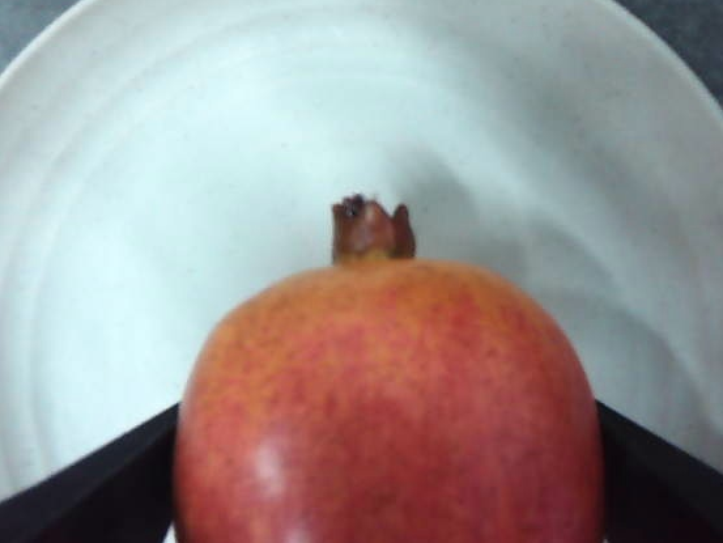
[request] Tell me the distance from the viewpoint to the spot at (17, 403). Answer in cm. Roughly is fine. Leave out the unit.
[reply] 17
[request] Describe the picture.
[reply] A reddish-orange pomegranate is seen close up over a pale round plate, with dark gripper parts on either side of it.
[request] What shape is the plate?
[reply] The plate is round.
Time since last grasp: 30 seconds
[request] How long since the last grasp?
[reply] It has been 30 seconds since the last grasp.
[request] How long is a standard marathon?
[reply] About 42.2 kilometers
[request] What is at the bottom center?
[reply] It is a pomegranate.
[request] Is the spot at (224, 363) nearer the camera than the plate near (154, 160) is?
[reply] Yep.
